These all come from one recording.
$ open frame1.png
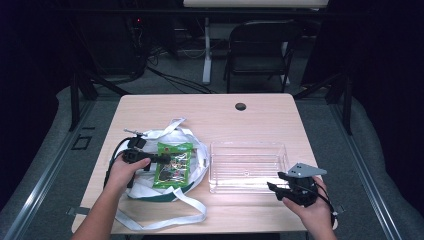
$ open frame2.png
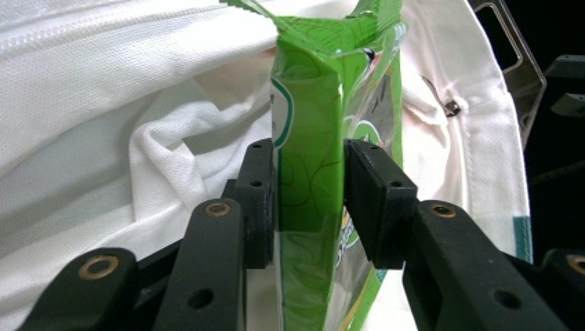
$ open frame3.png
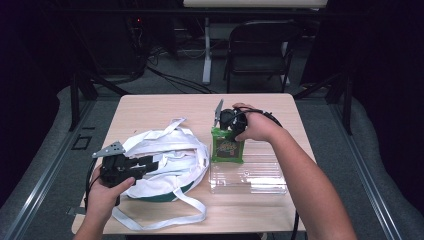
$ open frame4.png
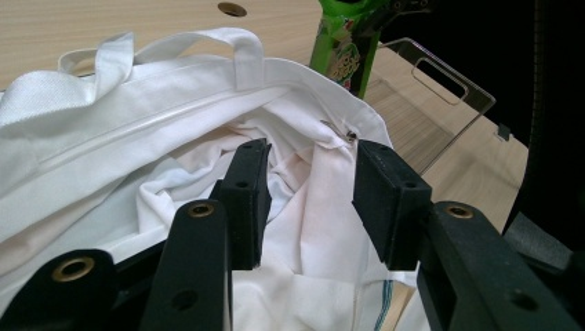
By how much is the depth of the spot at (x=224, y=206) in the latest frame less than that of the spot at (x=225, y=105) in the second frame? 7.8cm
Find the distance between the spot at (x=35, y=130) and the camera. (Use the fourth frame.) 15.7cm
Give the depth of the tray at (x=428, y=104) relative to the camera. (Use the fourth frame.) 49.9cm
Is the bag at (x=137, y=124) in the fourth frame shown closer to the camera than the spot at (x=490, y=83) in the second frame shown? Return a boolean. false
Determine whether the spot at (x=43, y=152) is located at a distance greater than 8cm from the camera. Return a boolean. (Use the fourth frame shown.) true
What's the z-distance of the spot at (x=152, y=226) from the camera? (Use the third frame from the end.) 12.1cm
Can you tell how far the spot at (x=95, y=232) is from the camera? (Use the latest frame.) 21.7cm
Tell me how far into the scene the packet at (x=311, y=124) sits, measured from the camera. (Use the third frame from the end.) 8.3cm
